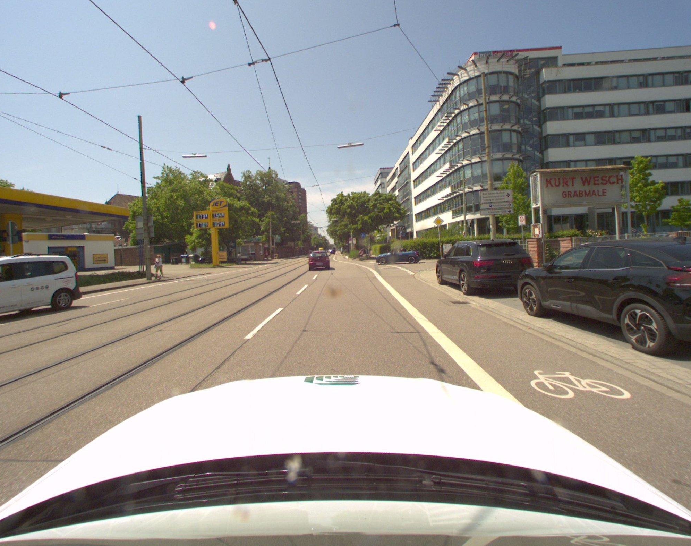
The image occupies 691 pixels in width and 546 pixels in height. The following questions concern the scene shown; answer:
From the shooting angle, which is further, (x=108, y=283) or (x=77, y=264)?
(x=108, y=283)

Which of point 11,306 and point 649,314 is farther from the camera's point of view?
point 11,306

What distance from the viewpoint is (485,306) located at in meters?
9.05

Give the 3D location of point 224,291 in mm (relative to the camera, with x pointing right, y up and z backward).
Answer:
(-5089, -760, -13875)

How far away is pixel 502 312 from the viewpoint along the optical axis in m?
8.19

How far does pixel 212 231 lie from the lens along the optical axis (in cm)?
3867

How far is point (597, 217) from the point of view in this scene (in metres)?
38.1

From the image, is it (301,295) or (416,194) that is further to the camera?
(416,194)

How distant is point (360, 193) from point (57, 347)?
40.8 m

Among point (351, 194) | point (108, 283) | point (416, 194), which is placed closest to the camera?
point (108, 283)

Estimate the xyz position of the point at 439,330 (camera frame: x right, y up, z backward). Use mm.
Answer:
(1754, -1059, -6565)

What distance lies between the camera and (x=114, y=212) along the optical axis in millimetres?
24870

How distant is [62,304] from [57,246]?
35679mm

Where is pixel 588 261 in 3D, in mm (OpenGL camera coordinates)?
(4083, 211, -5909)

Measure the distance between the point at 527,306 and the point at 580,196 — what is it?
37.8 ft

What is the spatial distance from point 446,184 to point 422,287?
34798 millimetres

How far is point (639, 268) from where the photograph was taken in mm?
4935

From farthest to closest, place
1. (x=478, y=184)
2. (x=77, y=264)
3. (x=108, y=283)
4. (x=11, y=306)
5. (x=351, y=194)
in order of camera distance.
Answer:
(x=351, y=194)
(x=478, y=184)
(x=108, y=283)
(x=77, y=264)
(x=11, y=306)

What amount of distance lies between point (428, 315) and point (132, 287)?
18718mm

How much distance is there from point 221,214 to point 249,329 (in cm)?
3513

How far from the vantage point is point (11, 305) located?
909 cm

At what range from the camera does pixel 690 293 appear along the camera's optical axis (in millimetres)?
4337

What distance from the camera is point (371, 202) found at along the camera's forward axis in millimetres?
42485
